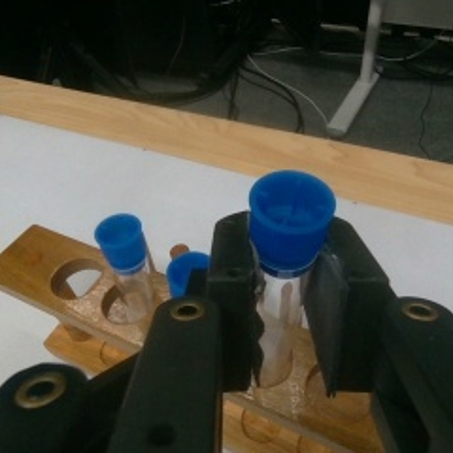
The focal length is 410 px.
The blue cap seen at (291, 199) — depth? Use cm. Approx. 7.2 cm
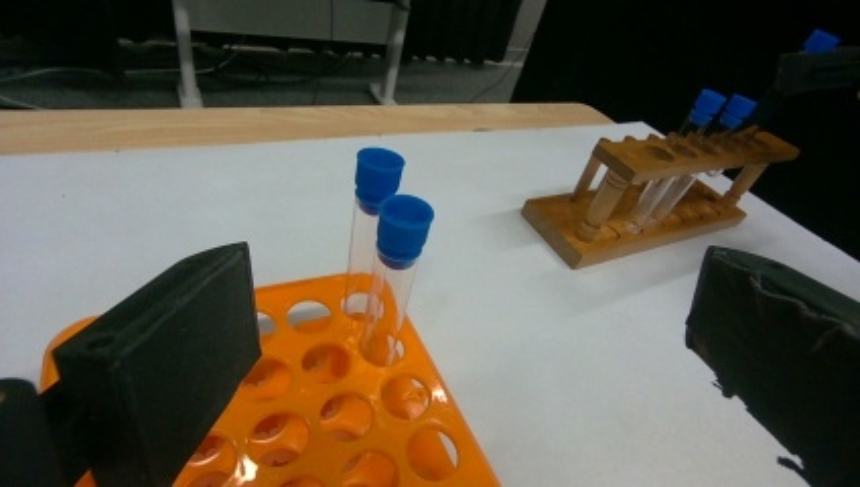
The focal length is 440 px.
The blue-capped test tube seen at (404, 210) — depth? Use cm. Approx. 13.6 cm
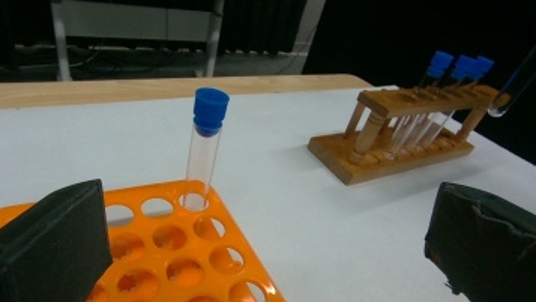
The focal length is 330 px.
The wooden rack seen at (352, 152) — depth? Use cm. Approx. 32.9 cm
